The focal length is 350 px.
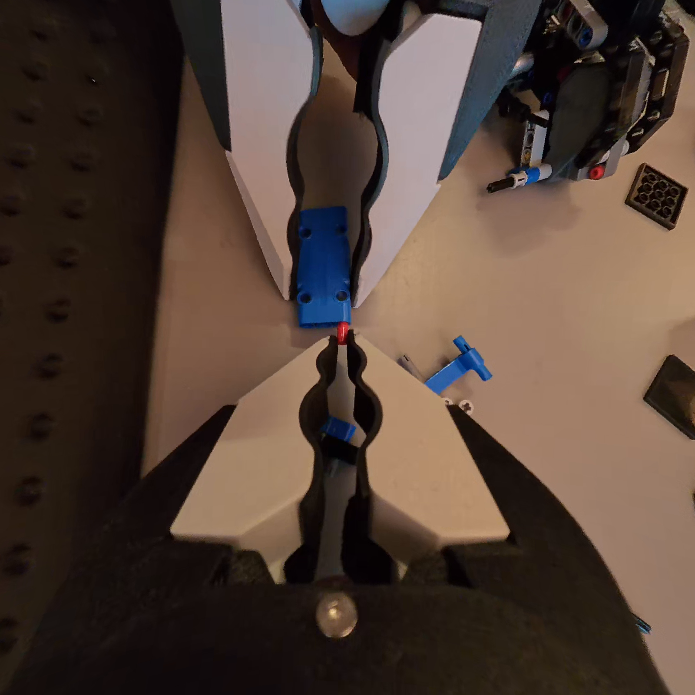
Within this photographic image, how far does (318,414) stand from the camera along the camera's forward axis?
10.1 cm

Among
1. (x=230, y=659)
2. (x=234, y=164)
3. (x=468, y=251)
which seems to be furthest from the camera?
(x=468, y=251)

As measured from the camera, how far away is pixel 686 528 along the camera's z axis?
6.54 inches

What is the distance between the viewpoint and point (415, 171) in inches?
4.82

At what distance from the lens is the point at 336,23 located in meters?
0.120

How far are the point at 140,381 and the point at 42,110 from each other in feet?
0.396

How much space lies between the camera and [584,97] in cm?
17.3

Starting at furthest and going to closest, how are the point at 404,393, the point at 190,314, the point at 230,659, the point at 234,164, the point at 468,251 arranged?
the point at 468,251 → the point at 190,314 → the point at 234,164 → the point at 404,393 → the point at 230,659

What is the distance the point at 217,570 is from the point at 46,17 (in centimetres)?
24.0

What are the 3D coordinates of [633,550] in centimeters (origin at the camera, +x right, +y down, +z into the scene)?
(13.3, 9.6, 15.9)

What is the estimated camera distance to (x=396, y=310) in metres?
0.175

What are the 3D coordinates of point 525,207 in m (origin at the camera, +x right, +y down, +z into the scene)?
(0.099, -0.077, 0.204)

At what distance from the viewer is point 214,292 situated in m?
0.163

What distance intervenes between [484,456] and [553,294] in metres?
0.147

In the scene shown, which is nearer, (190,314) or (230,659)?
(230,659)

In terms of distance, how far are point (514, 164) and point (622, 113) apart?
0.056 metres

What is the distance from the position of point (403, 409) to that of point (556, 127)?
0.185 metres

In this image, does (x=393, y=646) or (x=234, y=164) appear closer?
(x=393, y=646)

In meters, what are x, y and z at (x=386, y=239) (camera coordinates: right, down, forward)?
(0.015, -0.041, 0.138)

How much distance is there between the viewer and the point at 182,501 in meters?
0.066

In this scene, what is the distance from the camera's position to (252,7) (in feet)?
0.315

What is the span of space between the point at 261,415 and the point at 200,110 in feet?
0.585

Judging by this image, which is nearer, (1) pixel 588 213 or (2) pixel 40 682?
(2) pixel 40 682
